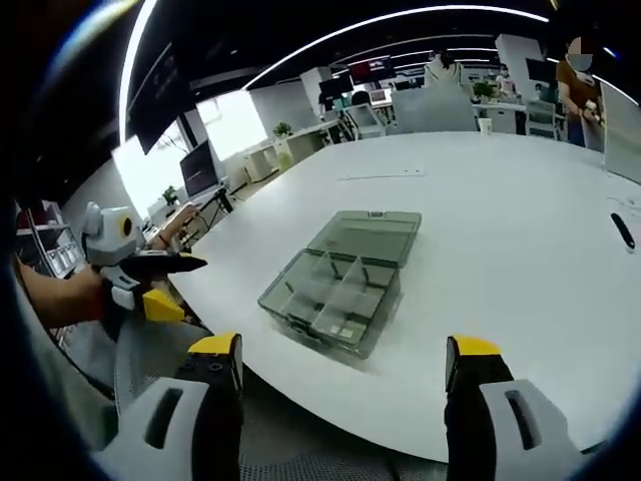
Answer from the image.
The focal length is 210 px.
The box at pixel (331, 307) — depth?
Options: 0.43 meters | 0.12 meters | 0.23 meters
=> 0.23 meters
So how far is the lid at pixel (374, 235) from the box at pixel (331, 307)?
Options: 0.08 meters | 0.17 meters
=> 0.17 meters
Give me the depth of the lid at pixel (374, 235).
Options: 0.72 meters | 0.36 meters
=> 0.36 meters
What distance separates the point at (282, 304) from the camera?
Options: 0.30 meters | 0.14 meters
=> 0.30 meters
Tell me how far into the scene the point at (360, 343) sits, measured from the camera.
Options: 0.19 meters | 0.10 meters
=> 0.19 meters
